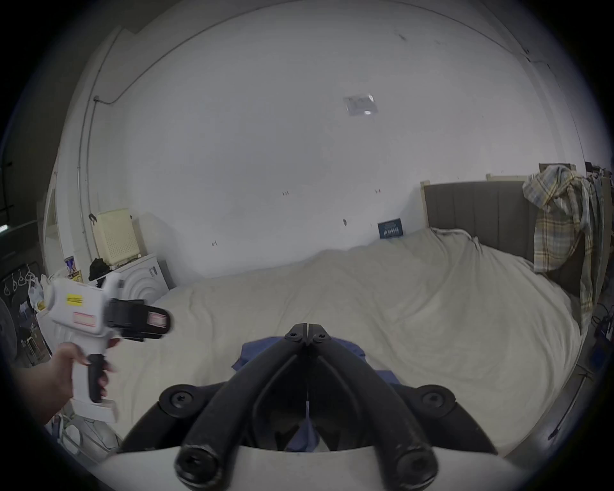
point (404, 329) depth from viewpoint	0.38 m
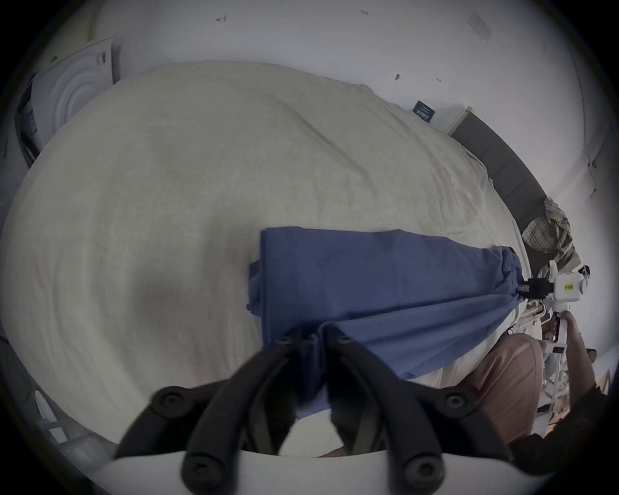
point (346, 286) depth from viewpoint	0.14 m
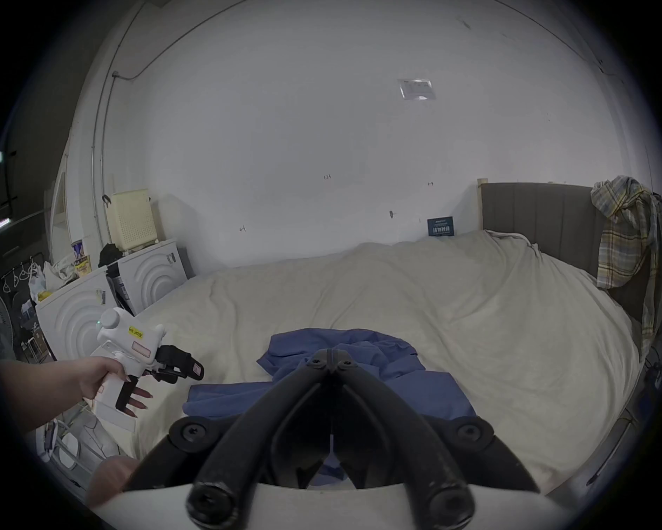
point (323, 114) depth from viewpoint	0.97 m
